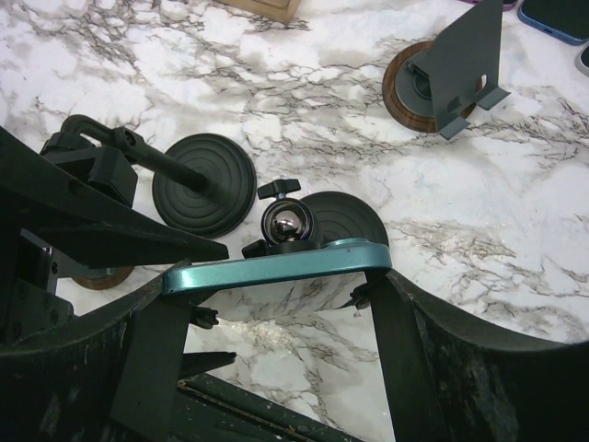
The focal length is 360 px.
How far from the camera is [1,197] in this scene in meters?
0.120

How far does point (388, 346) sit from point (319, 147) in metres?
0.280

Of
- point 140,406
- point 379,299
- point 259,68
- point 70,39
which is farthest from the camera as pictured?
point 70,39

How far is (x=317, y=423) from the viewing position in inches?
13.45

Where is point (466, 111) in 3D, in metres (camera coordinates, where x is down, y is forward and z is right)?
(-0.106, 0.341, 0.161)

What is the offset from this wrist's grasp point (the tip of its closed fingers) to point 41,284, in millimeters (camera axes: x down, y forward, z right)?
(10, 22, -116)

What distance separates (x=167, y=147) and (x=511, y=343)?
0.395 metres

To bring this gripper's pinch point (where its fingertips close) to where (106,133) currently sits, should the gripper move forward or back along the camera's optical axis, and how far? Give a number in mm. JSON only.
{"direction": "forward", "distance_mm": 80}

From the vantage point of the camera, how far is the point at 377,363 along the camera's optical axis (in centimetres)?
33.8

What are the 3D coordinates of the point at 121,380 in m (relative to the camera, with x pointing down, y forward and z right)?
(0.038, 0.086, -0.042)

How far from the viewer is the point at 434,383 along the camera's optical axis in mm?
79

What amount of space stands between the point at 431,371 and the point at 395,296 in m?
0.031

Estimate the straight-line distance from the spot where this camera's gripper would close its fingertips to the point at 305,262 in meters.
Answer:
0.048

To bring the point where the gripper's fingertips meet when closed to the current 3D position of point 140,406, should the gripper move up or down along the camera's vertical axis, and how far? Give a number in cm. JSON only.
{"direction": "down", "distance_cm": 2.9}

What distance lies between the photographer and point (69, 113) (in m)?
0.427

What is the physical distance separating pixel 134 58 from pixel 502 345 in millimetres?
475

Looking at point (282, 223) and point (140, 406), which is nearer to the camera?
point (140, 406)

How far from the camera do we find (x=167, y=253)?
18.2cm

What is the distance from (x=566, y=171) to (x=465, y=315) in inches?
12.76

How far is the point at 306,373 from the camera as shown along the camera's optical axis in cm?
34.7

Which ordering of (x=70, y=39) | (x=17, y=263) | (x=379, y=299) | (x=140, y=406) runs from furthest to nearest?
(x=70, y=39) > (x=17, y=263) > (x=379, y=299) > (x=140, y=406)

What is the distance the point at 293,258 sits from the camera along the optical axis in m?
0.103

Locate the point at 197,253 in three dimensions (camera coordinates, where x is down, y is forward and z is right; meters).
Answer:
(0.016, 0.187, -0.052)

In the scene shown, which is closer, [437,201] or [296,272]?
[296,272]

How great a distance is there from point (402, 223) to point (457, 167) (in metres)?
0.076

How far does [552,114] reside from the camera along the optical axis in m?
0.337

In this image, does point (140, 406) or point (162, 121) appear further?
point (162, 121)
